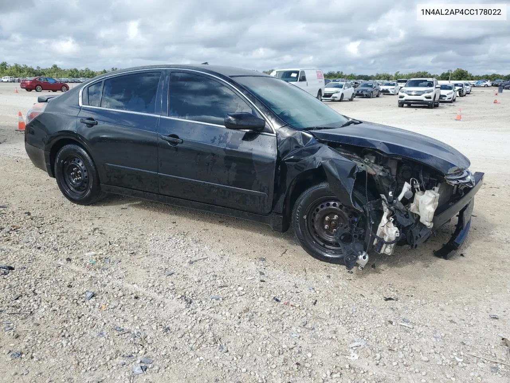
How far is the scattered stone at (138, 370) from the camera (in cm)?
260.7
